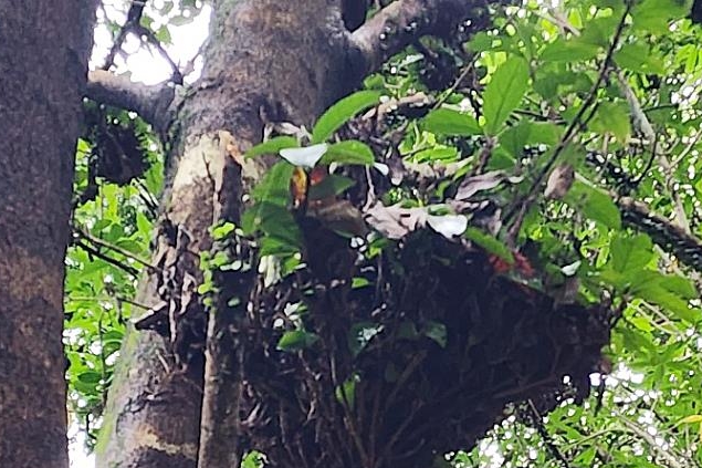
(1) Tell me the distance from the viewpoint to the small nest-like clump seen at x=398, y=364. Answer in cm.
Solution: That's 248.0 cm.
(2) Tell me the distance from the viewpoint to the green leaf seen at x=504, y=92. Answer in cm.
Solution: That's 227.4 cm.
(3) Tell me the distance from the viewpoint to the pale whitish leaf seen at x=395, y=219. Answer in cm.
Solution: That's 233.5 cm.
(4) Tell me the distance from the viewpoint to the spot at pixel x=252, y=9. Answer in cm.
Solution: That's 295.5 cm.
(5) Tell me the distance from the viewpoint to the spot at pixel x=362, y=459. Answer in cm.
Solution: That's 257.7 cm.
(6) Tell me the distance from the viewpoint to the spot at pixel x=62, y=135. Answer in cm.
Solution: That's 229.5 cm.
